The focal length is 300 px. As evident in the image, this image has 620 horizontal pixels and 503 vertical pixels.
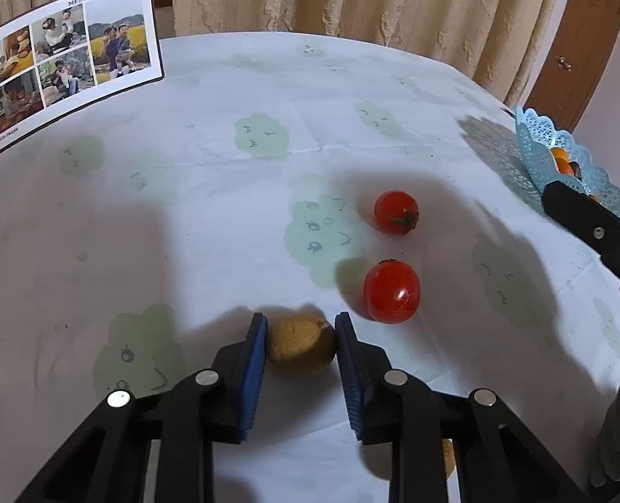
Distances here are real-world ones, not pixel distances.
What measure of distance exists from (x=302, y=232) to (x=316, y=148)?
3.39 inches

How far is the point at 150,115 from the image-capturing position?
221mm

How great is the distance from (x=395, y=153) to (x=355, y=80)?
0.16 meters

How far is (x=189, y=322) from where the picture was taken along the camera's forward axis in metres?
0.12

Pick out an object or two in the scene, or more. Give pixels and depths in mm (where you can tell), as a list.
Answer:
- wooden door (580,33)
- basket (566,168)
- brown kiwi (301,346): 108 mm
- photo calendar (48,67)

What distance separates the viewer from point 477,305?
15.5 centimetres

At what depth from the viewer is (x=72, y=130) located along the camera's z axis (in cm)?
20.0

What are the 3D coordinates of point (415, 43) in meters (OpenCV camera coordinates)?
(0.319, -0.617, 0.687)

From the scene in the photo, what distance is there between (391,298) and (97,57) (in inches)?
14.14

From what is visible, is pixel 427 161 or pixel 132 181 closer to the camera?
pixel 132 181

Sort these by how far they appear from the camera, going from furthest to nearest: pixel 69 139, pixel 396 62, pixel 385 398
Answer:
pixel 396 62
pixel 69 139
pixel 385 398

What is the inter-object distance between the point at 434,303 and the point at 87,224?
8.15 inches

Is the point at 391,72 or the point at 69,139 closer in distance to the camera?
the point at 69,139

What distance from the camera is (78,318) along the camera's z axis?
0.364 ft

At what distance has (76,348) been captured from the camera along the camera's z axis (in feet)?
0.34

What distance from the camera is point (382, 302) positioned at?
0.417ft

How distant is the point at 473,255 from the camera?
17.6 centimetres

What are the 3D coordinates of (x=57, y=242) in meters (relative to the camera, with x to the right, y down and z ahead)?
(-0.152, -0.004, 0.132)
